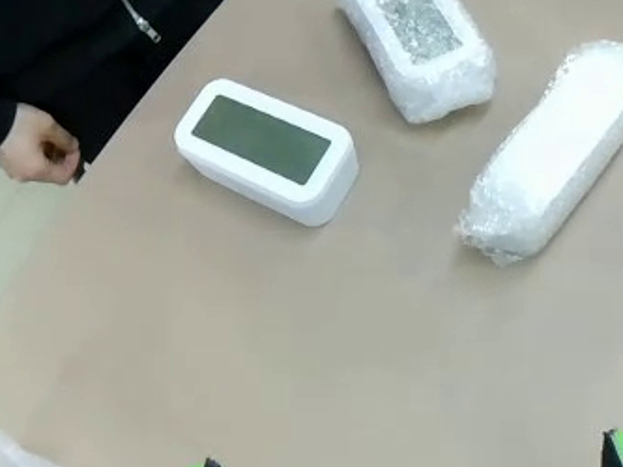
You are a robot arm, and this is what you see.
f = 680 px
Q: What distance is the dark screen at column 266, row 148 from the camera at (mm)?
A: It's 500mm away.
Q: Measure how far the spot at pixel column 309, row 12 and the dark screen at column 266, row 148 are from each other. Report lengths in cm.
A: Looks like 17.3cm.
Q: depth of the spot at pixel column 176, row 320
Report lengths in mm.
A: About 515mm.
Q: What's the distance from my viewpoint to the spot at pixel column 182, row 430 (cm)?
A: 48.3cm, roughly.
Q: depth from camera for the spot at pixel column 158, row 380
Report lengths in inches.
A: 19.7in, roughly.
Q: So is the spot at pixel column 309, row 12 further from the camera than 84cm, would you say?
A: no
